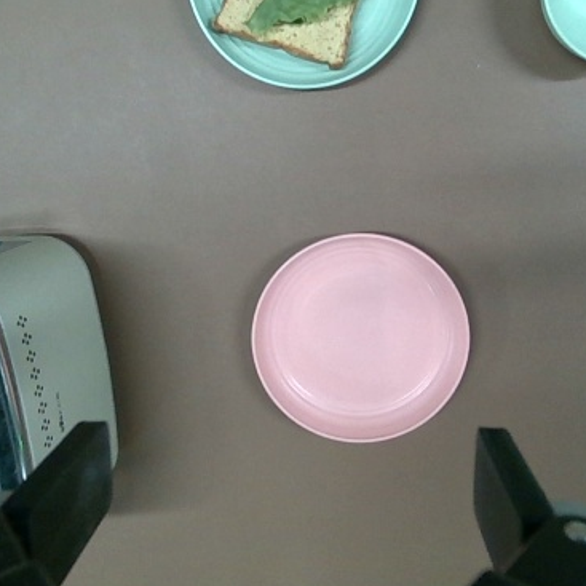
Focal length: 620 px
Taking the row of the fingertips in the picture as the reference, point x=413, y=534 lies below it.
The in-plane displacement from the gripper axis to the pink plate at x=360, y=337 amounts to 1 inch right and 3 inches down.
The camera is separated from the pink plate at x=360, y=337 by 23 inches.
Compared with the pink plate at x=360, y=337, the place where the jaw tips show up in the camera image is lower.
